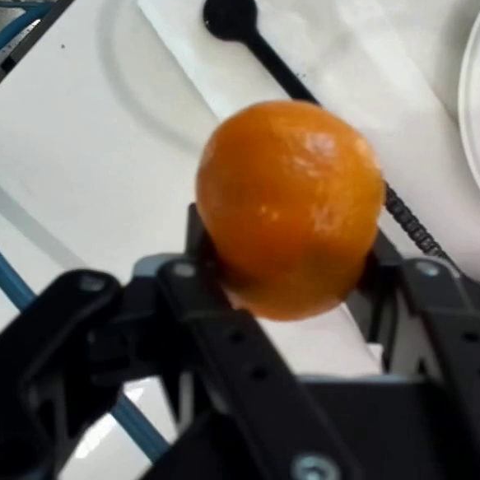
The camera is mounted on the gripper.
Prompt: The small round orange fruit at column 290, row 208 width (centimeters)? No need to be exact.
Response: 4

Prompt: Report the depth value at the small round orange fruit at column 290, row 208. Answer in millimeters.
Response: 137

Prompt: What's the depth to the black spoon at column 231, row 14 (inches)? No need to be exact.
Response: 9

